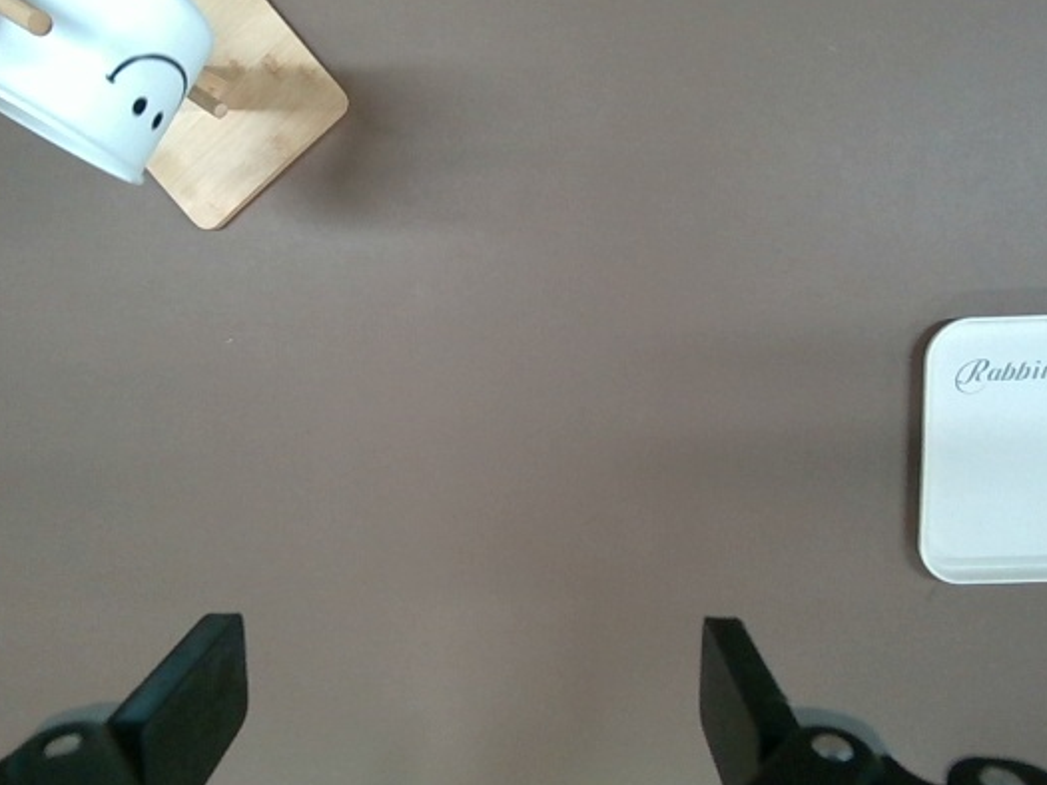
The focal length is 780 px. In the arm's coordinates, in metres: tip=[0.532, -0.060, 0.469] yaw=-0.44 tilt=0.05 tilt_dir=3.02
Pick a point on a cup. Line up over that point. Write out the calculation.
Cup: pixel (102, 84)
Spot straight below the gripper: (538, 382)
Error right in the picture ≈ -0.181 m
Error up in the picture ≈ 0.172 m
Picture right, in the arm's axes = (cos(yaw), sin(yaw)) = (cos(-0.44), sin(-0.44)) = (0.905, -0.426)
Picture up, in the arm's axes = (-sin(yaw), cos(yaw)) = (0.426, 0.905)
Move = error right × picture right + error up × picture up = -0.181 × (0.905, -0.426) + 0.172 × (0.426, 0.905) = (-0.091, 0.233) m
Target = tip + move = (0.532, -0.060) + (-0.091, 0.233) = (0.441, 0.173) m
Length of the move = √((-0.091)² + 0.233²) = 0.250 m
Lined up before moving (within 0.02 m)? 0.250 ≥ 0.02, so no
